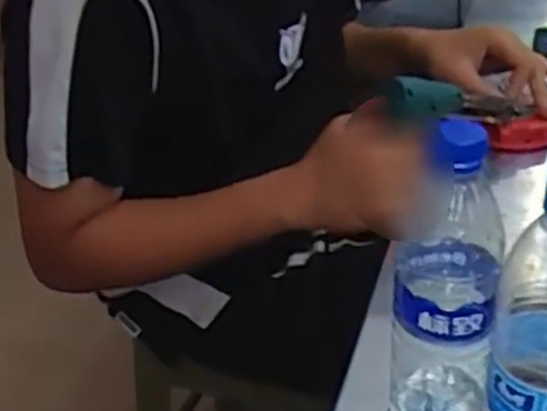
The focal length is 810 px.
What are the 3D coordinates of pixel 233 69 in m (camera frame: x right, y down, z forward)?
(-0.045, -0.152, 0.913)

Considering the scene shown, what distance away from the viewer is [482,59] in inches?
34.32

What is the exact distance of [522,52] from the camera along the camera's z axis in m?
0.864

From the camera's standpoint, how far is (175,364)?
3.373ft

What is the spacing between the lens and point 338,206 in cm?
71.9

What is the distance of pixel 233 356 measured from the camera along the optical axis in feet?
3.190

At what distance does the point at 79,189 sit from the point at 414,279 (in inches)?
14.93

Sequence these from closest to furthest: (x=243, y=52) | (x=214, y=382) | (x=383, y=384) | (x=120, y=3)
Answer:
(x=383, y=384), (x=120, y=3), (x=243, y=52), (x=214, y=382)

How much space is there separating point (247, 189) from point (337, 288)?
0.181 metres

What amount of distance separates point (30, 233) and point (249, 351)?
11.63 inches

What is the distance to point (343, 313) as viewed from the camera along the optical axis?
90.5 cm

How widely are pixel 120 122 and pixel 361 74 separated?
1.017 ft

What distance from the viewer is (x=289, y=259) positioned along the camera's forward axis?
35.10 inches

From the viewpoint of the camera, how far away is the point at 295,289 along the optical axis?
2.957 feet

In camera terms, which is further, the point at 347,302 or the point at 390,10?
the point at 390,10

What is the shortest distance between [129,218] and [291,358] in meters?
0.284

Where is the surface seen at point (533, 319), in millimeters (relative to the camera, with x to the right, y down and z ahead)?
(155, 68, 491)

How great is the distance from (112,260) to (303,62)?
32.2cm

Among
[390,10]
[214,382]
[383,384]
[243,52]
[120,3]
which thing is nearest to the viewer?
[383,384]

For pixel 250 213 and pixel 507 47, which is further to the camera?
pixel 507 47

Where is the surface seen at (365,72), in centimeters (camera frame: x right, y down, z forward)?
(10.9, -15.7, 97.0)

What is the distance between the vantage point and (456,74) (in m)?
0.904

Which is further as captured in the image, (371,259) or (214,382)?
(214,382)
